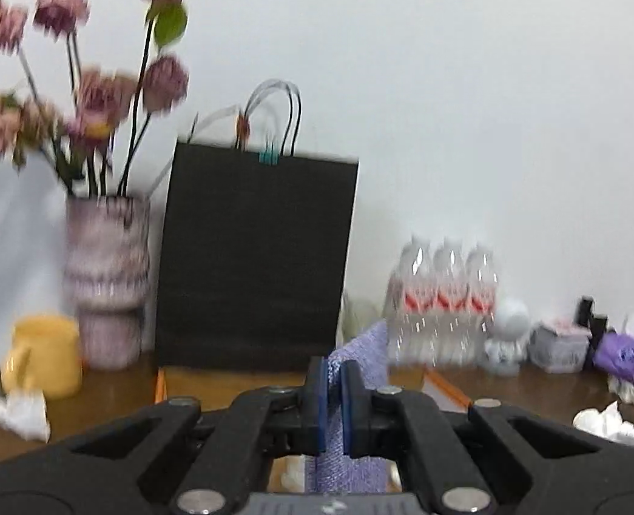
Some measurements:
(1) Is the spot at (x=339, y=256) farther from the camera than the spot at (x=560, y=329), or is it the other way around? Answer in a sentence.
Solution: In this photo, of the spot at (x=339, y=256) and the spot at (x=560, y=329), the more distant one is the spot at (x=560, y=329).
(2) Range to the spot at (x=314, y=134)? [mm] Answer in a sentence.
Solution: The distance from the camera to the spot at (x=314, y=134) is 708 mm.
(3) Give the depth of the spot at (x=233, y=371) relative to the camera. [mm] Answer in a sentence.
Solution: The spot at (x=233, y=371) lies at roughly 626 mm from the camera.
